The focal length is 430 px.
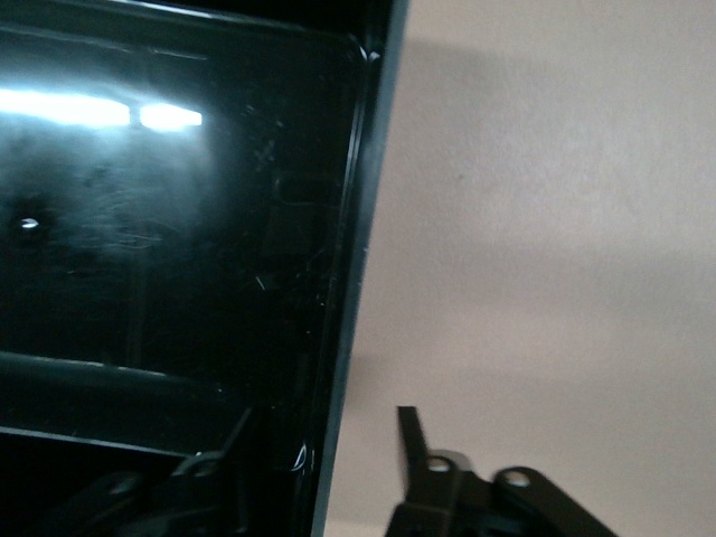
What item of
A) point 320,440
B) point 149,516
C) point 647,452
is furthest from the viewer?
point 647,452

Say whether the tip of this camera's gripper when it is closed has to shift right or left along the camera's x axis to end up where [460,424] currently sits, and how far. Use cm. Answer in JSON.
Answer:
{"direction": "right", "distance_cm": 6.4}

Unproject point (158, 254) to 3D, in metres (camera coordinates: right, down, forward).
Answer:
(-0.096, -0.007, 0.204)

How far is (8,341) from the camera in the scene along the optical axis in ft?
0.70

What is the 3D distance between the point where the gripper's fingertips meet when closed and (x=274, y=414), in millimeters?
65

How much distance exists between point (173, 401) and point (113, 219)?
0.305ft

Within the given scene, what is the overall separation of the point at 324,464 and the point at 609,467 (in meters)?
0.18

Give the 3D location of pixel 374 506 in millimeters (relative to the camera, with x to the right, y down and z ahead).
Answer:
(7, 131, 238)

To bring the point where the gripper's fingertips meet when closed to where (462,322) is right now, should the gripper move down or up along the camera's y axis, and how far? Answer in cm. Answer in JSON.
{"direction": "up", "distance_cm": 3.3}

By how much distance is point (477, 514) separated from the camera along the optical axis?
103 mm

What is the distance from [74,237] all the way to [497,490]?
20.7 centimetres

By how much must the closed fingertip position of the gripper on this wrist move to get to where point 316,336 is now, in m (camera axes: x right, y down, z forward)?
(-0.011, -0.028, 0.046)

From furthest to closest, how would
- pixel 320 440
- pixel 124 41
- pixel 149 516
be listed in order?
pixel 124 41 → pixel 320 440 → pixel 149 516

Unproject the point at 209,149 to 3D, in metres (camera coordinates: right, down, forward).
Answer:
(-0.068, -0.055, 0.195)

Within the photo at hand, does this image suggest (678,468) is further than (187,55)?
Yes

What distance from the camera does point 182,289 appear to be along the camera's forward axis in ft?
0.68

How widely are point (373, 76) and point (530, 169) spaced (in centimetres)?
8.6

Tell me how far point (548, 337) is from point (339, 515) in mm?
149

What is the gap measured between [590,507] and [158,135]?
29.0 centimetres

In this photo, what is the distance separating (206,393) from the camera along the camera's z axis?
0.712 ft

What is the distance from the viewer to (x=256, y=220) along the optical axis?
0.661ft

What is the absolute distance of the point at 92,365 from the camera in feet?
0.71

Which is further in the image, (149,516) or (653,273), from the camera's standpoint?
(653,273)

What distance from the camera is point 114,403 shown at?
21.4cm

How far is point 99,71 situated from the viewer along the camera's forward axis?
188 millimetres

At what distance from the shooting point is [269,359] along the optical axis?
0.21 metres
